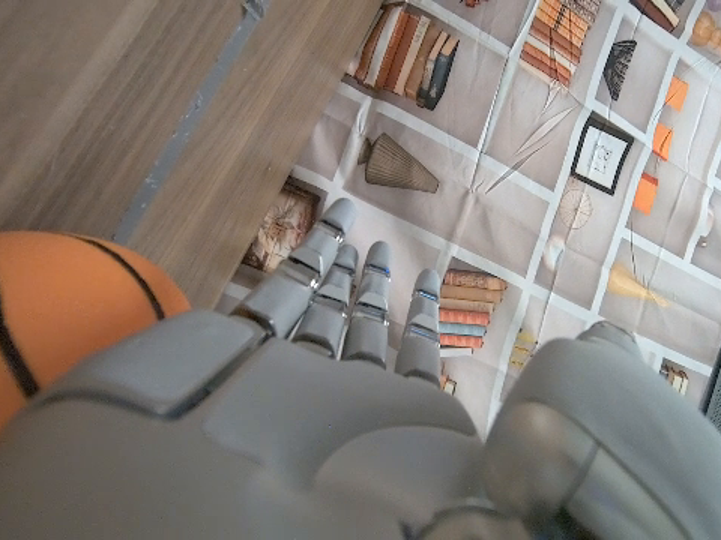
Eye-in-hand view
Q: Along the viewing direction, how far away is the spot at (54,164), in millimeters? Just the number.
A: 193
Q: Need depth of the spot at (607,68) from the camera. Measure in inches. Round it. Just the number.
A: 22
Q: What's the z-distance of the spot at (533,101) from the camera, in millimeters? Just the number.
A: 541
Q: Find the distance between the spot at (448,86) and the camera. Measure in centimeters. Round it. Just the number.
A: 54
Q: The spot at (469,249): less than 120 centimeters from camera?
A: yes
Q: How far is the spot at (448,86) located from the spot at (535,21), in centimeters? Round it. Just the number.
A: 19
